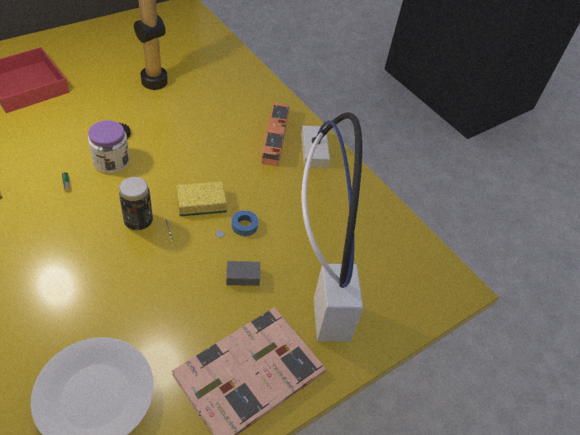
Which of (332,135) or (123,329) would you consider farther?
(332,135)

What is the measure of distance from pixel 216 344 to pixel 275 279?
19.8cm

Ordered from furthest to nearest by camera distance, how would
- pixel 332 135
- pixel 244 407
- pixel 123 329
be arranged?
pixel 332 135 > pixel 123 329 > pixel 244 407

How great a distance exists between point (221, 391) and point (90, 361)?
245mm

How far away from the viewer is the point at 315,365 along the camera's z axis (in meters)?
1.075

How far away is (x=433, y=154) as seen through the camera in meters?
2.652

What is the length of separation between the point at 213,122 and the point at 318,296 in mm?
612

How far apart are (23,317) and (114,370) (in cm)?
21.6

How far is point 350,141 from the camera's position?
2.649m

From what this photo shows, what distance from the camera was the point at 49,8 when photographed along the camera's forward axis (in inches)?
65.09

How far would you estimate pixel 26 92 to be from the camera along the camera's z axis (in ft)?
4.731

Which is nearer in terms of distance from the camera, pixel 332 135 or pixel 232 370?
pixel 232 370

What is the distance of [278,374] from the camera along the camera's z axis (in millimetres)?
1056

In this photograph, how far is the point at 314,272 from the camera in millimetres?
1229

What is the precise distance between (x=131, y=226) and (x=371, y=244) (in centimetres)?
52.6

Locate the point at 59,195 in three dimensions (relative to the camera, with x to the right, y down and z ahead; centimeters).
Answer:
(-51.8, -4.9, 129.3)

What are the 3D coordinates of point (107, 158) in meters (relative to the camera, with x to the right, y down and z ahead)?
(-0.414, -0.135, 1.307)

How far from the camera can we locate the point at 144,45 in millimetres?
1478

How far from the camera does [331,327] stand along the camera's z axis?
1084 millimetres

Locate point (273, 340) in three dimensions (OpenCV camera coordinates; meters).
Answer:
(-0.031, 0.233, 1.099)

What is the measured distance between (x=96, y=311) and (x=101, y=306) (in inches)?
0.53

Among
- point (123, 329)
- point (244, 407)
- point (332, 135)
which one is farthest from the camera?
point (332, 135)
